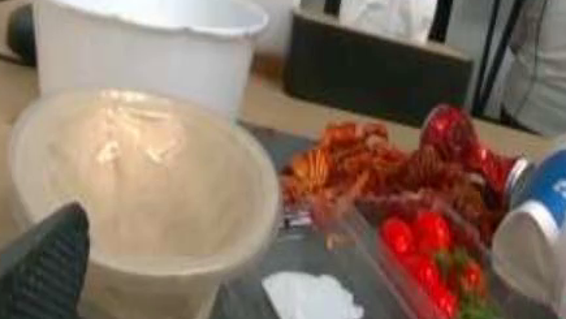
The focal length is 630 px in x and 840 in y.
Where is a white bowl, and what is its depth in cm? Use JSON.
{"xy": [121, 26], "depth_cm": 48.8}
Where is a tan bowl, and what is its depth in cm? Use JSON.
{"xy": [177, 189], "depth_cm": 41.4}
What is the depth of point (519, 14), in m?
2.187
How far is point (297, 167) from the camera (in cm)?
50.7
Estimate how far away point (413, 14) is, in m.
0.797
